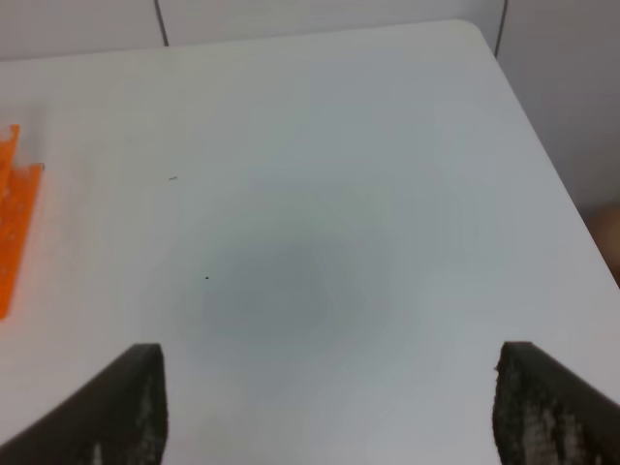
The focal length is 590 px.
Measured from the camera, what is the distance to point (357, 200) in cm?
51.7

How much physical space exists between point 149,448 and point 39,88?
0.626 m

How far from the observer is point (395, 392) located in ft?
1.301

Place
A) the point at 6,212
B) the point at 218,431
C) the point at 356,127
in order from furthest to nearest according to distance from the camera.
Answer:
the point at 356,127 > the point at 6,212 > the point at 218,431

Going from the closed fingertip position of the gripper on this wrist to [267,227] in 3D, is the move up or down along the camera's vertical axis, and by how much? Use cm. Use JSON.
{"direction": "up", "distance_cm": 3.5}

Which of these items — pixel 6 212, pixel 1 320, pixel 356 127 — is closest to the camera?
pixel 1 320

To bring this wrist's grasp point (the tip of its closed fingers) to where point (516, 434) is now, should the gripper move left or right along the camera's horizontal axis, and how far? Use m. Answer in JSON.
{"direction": "right", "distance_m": 0.035}

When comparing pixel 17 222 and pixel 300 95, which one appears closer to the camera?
pixel 17 222

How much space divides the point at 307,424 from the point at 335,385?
33 mm

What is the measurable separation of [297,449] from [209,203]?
23.3 cm

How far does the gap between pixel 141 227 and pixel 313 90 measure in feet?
0.785

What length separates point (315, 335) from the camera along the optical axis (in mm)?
427

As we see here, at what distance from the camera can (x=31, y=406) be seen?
0.400 metres

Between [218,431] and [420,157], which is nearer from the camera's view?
[218,431]

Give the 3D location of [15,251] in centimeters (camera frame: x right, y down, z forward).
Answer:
(-24.2, 1.5, 48.6)

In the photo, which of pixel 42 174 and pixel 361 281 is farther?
pixel 42 174

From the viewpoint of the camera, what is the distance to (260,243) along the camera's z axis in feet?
1.600

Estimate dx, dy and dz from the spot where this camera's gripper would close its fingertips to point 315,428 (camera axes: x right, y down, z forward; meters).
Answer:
(0.000, 0.096, 0.262)

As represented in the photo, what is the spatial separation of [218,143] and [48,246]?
0.588 ft

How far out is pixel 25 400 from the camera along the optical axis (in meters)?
0.403

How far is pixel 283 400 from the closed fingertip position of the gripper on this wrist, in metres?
0.288

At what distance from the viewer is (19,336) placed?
437mm

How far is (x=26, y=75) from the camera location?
2.164 feet

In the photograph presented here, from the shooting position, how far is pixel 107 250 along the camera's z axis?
48.9 cm

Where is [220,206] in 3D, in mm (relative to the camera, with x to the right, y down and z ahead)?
(-81, -23, 518)

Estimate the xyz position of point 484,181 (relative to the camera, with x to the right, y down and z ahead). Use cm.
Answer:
(15.3, -4.6, 52.6)

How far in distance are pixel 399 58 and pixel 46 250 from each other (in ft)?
1.354
